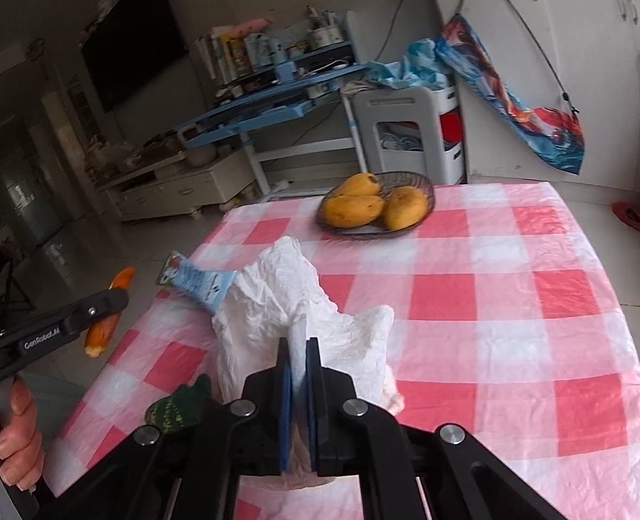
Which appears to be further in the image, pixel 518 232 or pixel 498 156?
pixel 498 156

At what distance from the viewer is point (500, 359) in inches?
7.04

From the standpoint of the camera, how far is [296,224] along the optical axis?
40.4cm

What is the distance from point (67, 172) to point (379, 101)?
163.53 inches

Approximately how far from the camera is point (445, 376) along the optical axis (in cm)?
18.5

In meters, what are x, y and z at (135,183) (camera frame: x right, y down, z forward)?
(-1.355, -0.584, 1.947)

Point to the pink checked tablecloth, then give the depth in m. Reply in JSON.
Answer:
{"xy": [524, 298], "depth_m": 0.210}

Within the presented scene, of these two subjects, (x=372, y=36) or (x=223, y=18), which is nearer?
(x=372, y=36)

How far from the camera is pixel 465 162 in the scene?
3.654 ft

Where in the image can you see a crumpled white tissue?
(284,298)

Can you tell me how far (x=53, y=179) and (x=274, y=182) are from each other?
11.837 feet

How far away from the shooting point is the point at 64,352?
3.544 ft

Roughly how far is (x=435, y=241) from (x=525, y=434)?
0.208m

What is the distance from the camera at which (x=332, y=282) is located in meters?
0.297

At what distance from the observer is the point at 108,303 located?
0.185 metres

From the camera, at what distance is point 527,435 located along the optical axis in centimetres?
12.9

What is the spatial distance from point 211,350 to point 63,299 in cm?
213.4

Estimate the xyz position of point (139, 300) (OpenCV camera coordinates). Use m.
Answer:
(-0.816, 0.177, 1.221)

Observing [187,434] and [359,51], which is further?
[359,51]
